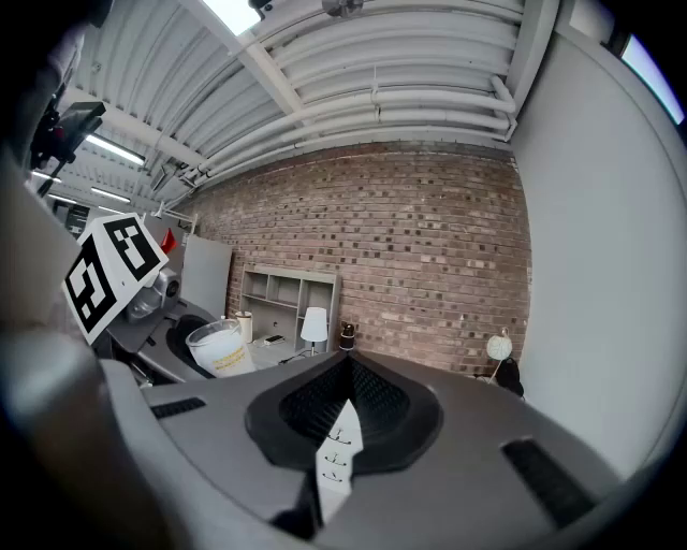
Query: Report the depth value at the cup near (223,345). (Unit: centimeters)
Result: 10.8
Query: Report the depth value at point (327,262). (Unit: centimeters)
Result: 122.6
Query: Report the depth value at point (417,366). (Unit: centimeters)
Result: 8.2
